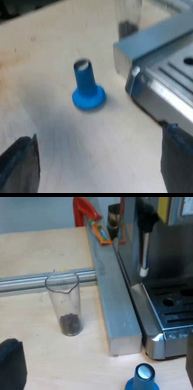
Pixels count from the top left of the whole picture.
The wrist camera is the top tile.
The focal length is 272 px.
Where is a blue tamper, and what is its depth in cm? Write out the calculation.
Position in the image: (87, 88)
Edges: (73, 65), (95, 109)
Size in pixels = sqrt((95 - 73)^2 + (109 - 65)^2) = 49 px
Actual size: about 7.1 cm
Depth = focal length * actual size / size in pixels = 272 * 7.1 / 49 = 39.4 cm
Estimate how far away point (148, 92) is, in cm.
35.3
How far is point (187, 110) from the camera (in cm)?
31.2
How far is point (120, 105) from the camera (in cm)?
40.1
